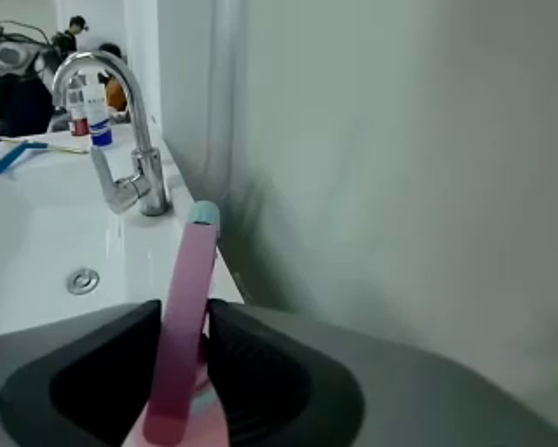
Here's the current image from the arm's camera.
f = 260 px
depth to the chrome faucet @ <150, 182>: 15.0 inches.
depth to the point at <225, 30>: 20.7 inches.
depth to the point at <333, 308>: 18.5 inches.
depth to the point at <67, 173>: 19.0 inches.
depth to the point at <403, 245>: 12.9 inches.
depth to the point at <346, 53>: 12.4 inches.
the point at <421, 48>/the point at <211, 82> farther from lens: The point at <211, 82>.
